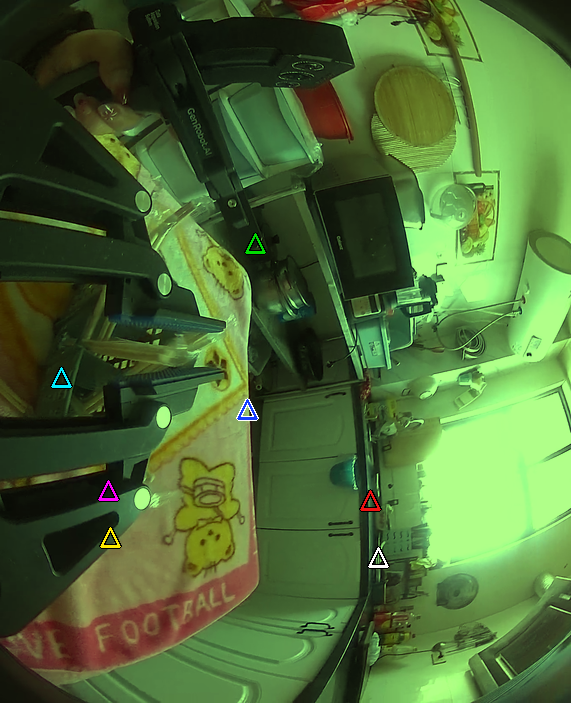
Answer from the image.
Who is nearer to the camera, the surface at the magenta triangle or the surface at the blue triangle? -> The surface at the magenta triangle
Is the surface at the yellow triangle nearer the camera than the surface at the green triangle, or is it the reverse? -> The surface at the yellow triangle
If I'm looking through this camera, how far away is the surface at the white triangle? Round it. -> 113 cm
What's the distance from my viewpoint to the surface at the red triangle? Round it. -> 121 cm
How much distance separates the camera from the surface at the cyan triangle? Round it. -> 16 cm
